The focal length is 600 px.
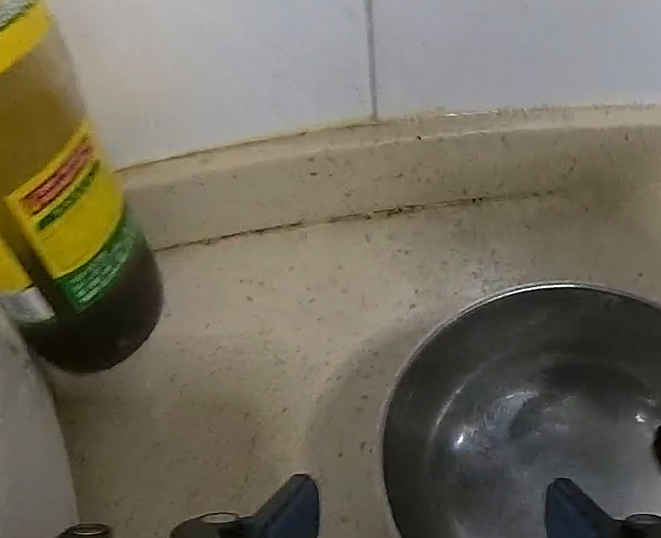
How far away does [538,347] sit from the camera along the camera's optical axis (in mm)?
152

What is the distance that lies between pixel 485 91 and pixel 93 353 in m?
0.21

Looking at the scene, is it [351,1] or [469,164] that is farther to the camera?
[469,164]

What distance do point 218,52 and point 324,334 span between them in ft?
0.42

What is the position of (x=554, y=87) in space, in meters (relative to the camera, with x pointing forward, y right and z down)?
(0.262, 0.102, -0.089)

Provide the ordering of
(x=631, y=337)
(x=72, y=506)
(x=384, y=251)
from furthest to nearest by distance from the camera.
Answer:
(x=384, y=251) → (x=72, y=506) → (x=631, y=337)

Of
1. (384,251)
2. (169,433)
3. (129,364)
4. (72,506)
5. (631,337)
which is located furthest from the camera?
(384,251)

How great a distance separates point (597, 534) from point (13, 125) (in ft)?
0.61

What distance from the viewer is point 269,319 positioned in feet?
0.84

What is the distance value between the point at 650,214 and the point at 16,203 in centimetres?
28.1

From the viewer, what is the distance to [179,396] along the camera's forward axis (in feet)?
0.78

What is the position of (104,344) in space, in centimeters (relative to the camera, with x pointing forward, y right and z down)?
(23.9, -9.6, 2.9)

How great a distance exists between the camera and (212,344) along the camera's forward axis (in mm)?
252

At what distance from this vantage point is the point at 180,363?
9.74 inches

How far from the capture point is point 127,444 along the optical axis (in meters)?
0.23

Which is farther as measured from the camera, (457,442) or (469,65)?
(469,65)

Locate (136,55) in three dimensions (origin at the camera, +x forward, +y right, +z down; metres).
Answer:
(0.235, -0.084, -0.091)

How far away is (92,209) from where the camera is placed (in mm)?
206

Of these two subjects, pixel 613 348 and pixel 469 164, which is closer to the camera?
pixel 613 348

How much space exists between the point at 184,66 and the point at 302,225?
0.10 meters

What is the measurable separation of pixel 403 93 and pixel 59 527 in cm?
22.4

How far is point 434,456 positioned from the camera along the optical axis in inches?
5.72

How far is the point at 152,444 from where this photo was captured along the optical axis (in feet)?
0.73
